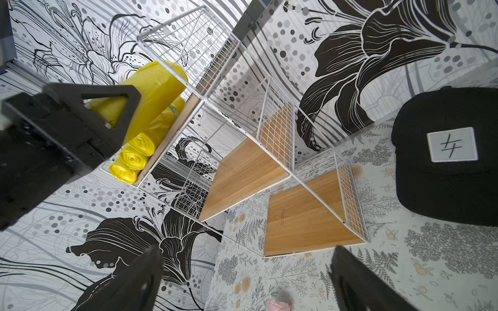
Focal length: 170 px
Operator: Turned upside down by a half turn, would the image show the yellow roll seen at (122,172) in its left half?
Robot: No.
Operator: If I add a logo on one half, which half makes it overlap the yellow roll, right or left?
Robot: Left.
